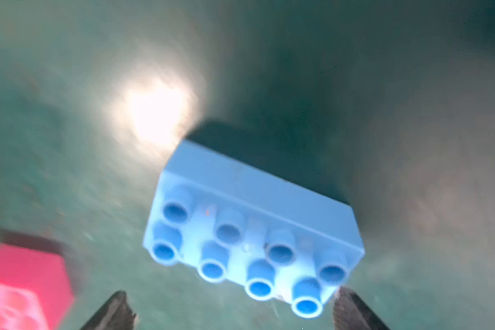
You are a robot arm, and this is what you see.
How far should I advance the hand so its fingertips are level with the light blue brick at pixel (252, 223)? 6 millimeters
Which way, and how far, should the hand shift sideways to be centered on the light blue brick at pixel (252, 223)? 8 millimeters to the right
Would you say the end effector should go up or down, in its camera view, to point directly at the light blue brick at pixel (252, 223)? up
